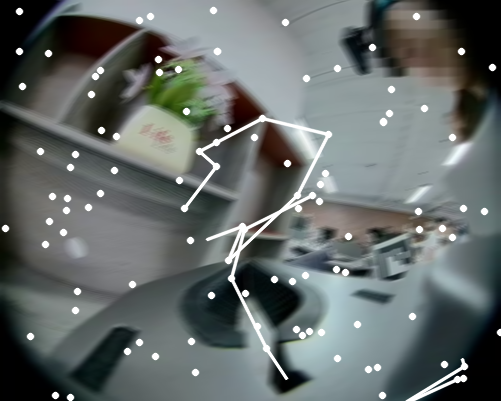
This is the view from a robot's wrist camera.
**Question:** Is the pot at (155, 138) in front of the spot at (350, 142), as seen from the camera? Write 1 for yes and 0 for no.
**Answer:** 1

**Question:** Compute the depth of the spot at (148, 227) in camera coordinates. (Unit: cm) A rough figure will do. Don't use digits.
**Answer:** twenty-two centimetres

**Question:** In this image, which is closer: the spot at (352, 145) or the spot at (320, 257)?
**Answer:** the spot at (320, 257)

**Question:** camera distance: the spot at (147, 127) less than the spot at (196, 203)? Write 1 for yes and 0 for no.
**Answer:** 1

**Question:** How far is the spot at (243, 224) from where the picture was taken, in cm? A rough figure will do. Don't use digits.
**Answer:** thirty-six centimetres

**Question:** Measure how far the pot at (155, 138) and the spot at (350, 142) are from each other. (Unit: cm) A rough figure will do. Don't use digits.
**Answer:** two hundred ninety-one centimetres

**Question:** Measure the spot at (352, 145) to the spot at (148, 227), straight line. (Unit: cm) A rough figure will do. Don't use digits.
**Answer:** three hundred nine centimetres

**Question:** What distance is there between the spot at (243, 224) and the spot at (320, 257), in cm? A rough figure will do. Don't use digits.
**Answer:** twenty-three centimetres

